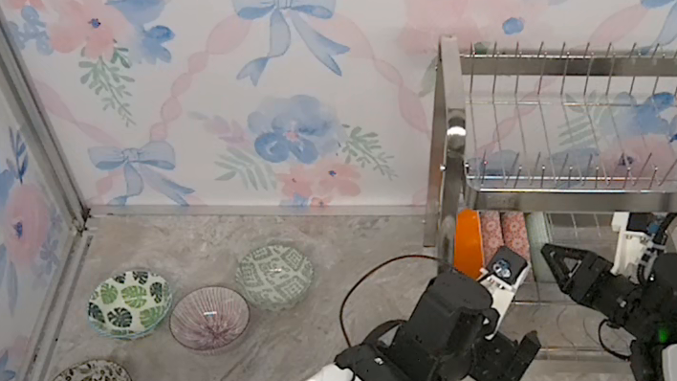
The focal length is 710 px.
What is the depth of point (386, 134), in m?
1.147
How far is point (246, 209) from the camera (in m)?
1.251
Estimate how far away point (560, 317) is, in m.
1.061
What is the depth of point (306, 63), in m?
1.051
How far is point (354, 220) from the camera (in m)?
1.222
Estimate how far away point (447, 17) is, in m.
1.004
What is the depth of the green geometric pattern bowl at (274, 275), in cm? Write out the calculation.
Physical size ≈ 10.8 cm
Endpoints: (249, 300), (299, 250)
Size in pixels = √((299 − 249)² + (300 − 250)²) = 71 px
Depth = focal length × physical size ÷ size in pixels = 710 × 10.8 ÷ 71 = 108.0 cm
